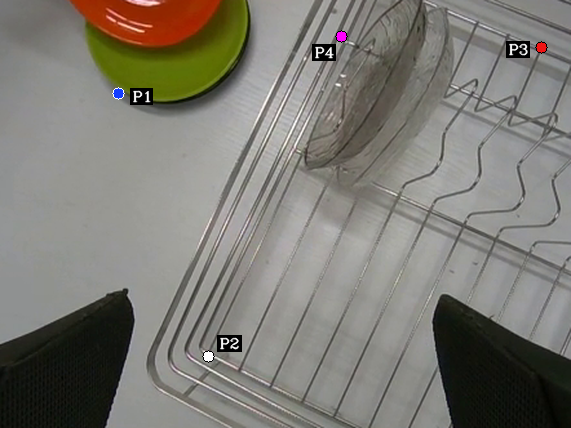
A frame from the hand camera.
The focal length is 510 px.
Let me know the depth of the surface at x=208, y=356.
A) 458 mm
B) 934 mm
A
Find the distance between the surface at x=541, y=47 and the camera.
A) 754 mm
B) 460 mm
B
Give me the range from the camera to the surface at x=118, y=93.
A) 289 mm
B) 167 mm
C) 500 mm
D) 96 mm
C
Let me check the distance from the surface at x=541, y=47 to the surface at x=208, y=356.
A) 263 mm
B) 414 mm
B
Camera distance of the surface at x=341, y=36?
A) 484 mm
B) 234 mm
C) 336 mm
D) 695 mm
A
